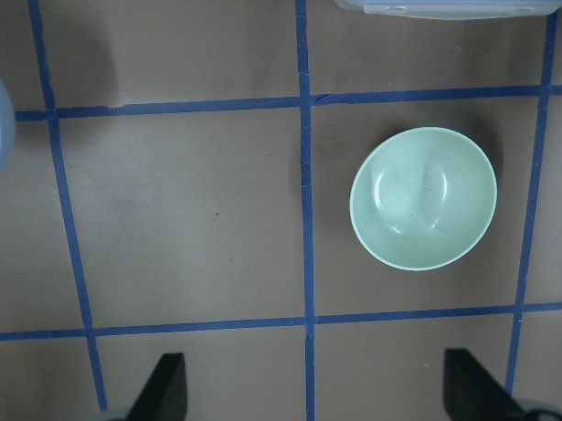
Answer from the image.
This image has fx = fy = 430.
Camera-to-pixel x=174, y=242 range? A rough figure will do. Approximately 45 cm
From the camera, how far is pixel x=126, y=200? A rough figure will do. Approximately 43 cm
what depth is pixel x=238, y=138 at
A rough figure will do. Approximately 42 cm
